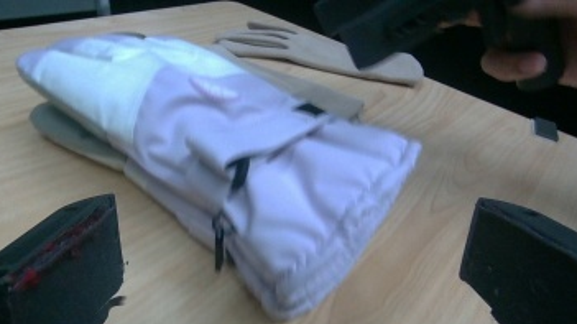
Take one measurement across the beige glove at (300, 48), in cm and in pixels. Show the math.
Physical size: about 24.6 cm
Endpoints: (221, 33), (422, 71)
Apparent size = sqrt((422 - 221)^2 + (71 - 33)^2) = 205 px
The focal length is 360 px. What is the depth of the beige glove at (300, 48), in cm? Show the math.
Distance = focal length * physical size / apparent size = 360 * 24.6 / 205 = 43.2 cm
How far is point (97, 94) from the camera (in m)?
0.22
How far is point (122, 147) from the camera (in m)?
0.22
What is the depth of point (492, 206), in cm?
8.3
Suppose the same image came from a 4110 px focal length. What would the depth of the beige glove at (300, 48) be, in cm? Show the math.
Distance = focal length * physical size / apparent size = 4110 * 24.6 / 205 = 493.2 cm
